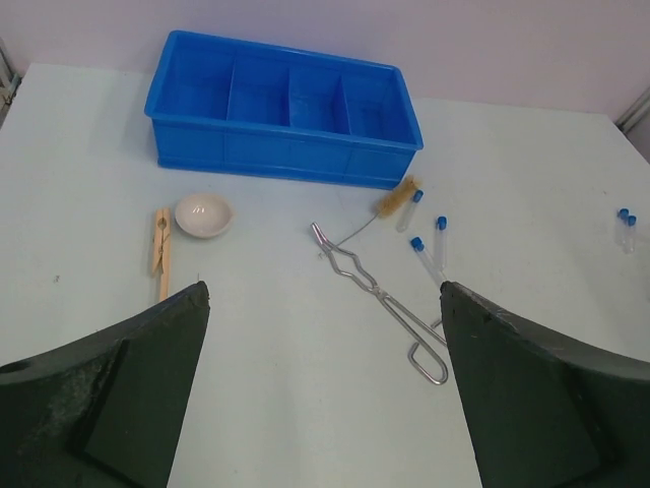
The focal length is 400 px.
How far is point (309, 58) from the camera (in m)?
0.59
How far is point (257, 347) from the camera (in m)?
0.41
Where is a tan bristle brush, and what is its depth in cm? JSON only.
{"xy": [399, 195], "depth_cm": 56.7}
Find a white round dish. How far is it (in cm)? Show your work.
Location: (202, 216)
Edges: (174, 216), (233, 216)
Size in pixels = 233 − 174 = 59 px
Real size ≈ 6.7 cm
Distance = focal length × real size ÷ size in pixels = 400 × 6.7 ÷ 59 = 45.4 cm
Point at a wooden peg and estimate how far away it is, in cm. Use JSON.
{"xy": [161, 244], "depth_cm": 44.0}
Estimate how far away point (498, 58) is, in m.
0.71
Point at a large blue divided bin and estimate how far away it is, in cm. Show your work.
Location: (283, 153)
Edges: (147, 96), (418, 124)
Size in pixels = √((418 − 147)² + (124 − 96)²) = 272 px
Real size ≈ 35.0 cm
Distance = focal length × real size ÷ size in pixels = 400 × 35.0 ÷ 272 = 51.5 cm
